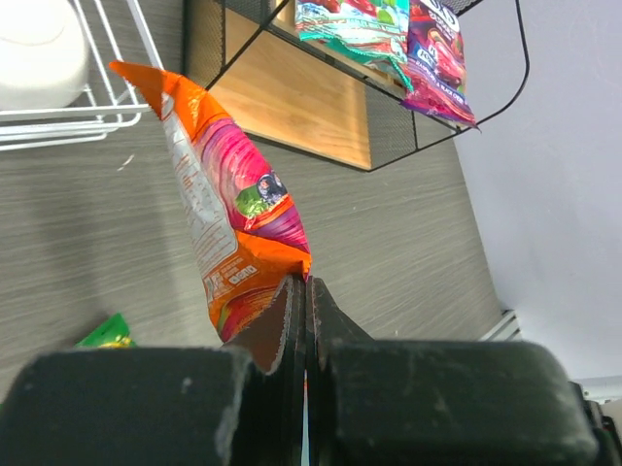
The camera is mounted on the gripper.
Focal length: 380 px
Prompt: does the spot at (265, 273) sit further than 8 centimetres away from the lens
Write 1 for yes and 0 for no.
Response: 1

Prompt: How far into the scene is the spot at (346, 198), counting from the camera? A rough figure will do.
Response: 54 centimetres.

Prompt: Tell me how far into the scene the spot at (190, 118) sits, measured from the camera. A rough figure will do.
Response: 15 centimetres.

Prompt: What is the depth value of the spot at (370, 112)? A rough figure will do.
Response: 61 centimetres.

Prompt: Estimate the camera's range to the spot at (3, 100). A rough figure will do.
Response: 26 centimetres.

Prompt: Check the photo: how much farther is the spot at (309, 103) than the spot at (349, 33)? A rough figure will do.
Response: 21 centimetres.

